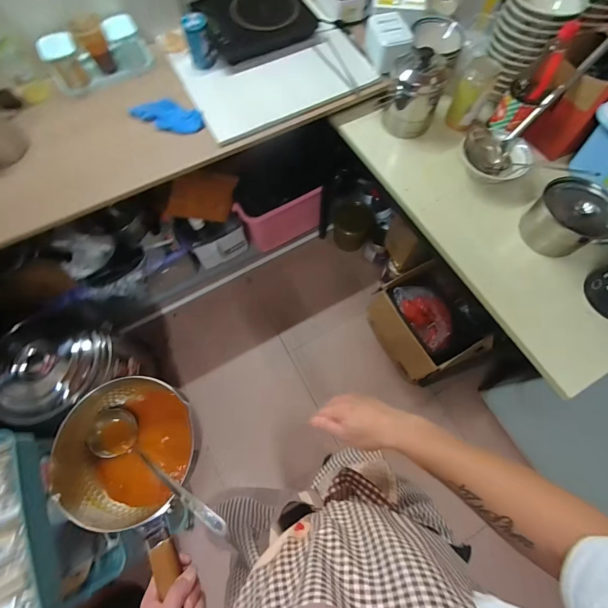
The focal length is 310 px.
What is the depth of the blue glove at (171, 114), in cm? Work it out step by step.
Opposite edges: (139, 105), (202, 129)
True size: about 20.2 cm
Size in the image = sqrt((202 - 139)^2 + (129 - 105)^2) = 67 px
Distance = focal length * true size / size in the image = 310 * 20.2 / 67 = 93.5 cm
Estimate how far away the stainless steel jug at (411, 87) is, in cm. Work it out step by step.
Opposite edges: (430, 47), (395, 137)
True size: about 28.4 cm
Size in the image = sqrt((430 - 395)^2 + (137 - 47)^2) = 97 px
Distance = focal length * true size / size in the image = 310 * 28.4 / 97 = 90.8 cm
